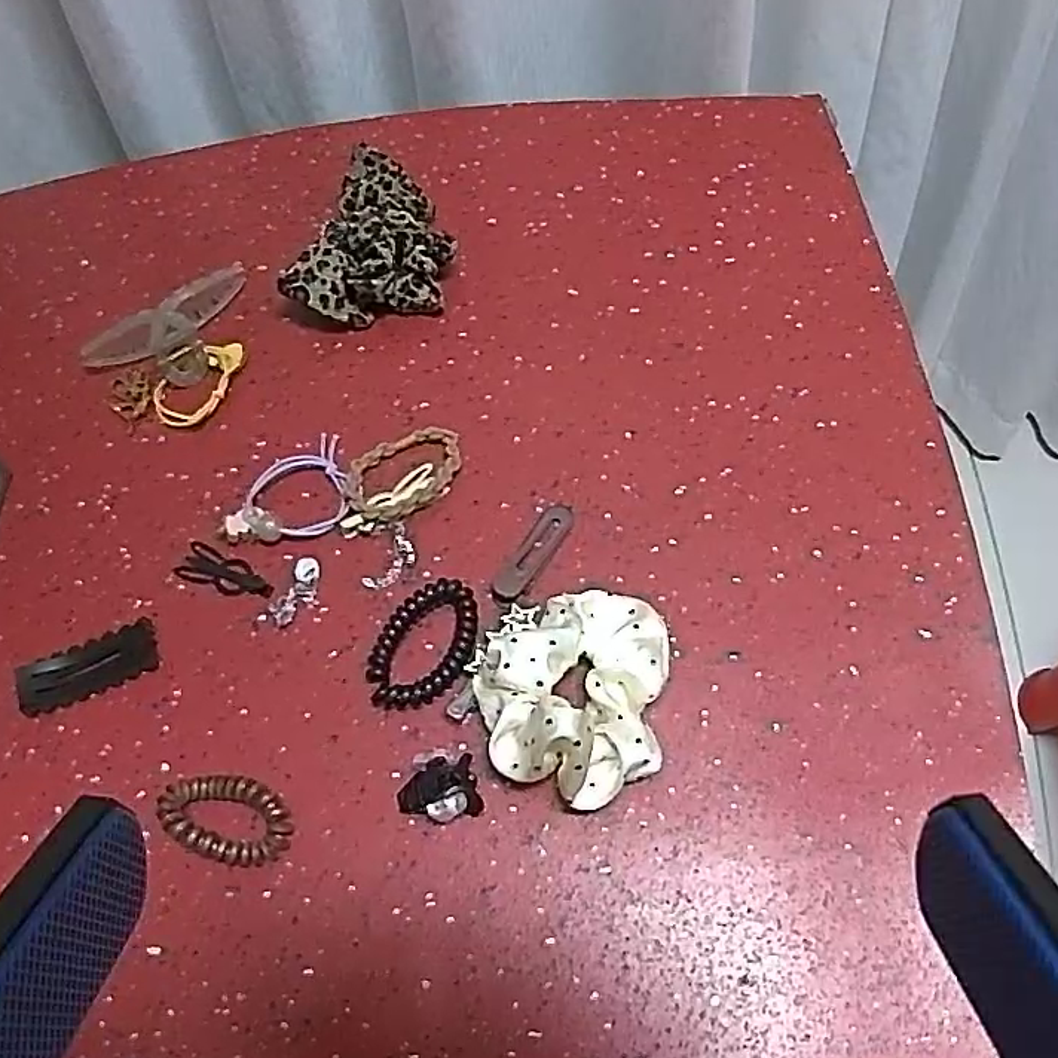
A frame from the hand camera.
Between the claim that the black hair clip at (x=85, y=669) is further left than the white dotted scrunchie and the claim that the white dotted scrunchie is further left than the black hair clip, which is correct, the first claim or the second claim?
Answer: the first claim
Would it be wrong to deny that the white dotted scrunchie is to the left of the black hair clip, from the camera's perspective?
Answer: no
